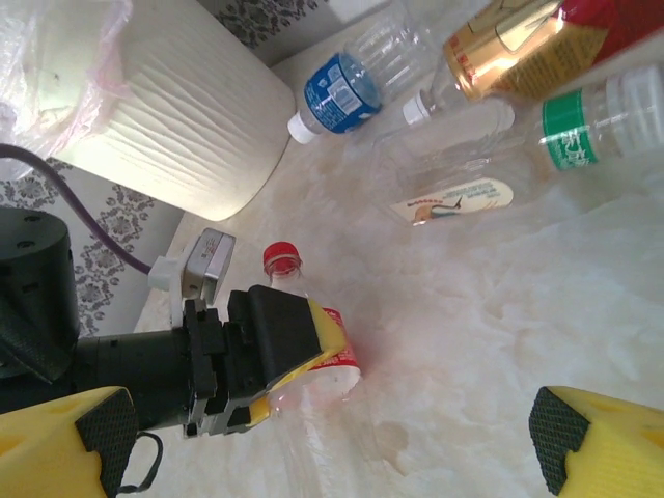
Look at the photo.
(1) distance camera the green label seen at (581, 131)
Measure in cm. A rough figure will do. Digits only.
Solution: 20
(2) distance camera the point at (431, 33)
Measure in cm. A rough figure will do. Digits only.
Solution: 39
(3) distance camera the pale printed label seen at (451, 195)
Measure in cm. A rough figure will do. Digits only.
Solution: 25
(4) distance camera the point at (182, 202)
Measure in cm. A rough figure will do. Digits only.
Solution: 51
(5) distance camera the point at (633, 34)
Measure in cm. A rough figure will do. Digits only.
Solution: 23
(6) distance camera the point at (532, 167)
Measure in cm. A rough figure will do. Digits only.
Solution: 22
